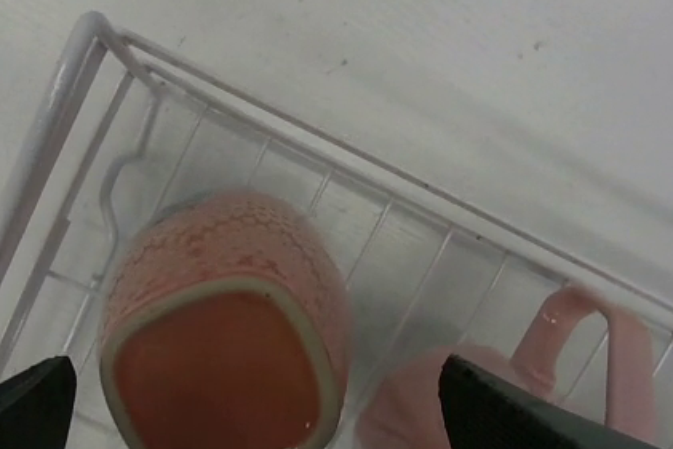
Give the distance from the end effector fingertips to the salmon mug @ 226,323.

Close to 0.6 inches.

